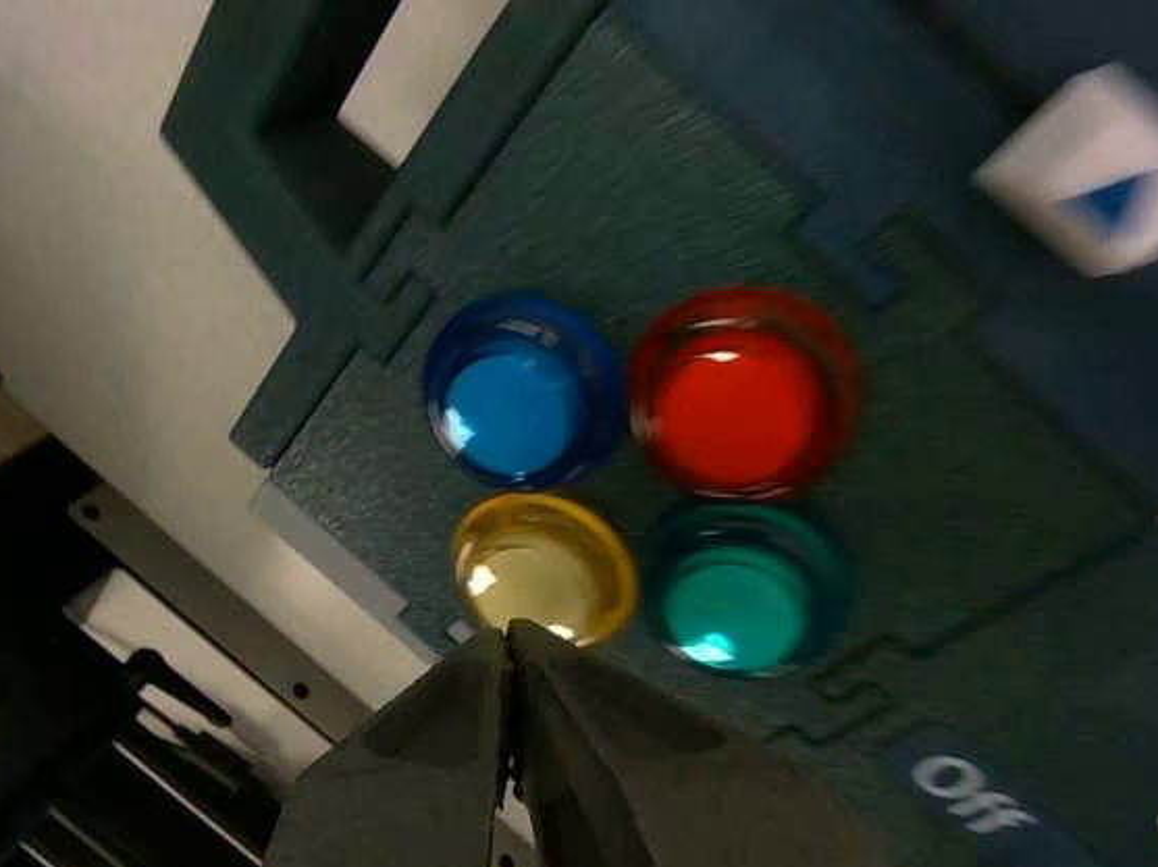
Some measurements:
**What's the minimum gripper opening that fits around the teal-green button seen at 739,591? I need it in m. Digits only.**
0.022

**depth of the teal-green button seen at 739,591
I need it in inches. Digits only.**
5.4

